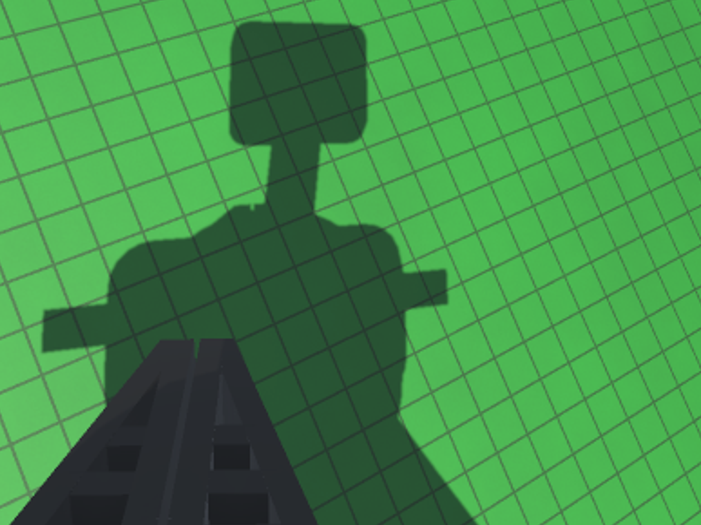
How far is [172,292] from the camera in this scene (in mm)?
218

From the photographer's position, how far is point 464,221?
26.5cm

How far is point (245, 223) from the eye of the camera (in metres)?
0.23

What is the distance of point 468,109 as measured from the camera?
272 mm

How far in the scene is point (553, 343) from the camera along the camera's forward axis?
0.896ft

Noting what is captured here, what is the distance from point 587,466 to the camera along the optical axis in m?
0.27

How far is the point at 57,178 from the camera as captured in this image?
0.682 feet

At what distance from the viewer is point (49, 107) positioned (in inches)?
8.24

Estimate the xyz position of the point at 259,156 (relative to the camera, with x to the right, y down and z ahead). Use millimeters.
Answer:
(-28, -33, 236)

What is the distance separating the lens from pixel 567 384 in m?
0.27
